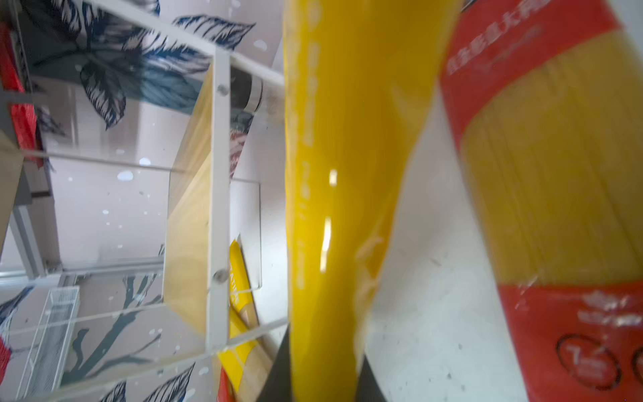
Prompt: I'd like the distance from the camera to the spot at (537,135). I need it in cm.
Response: 13

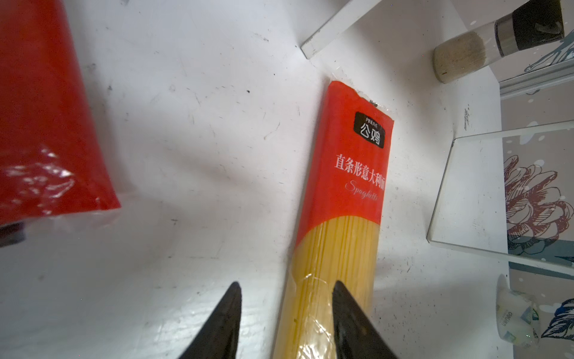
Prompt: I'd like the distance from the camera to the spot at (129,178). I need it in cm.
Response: 11

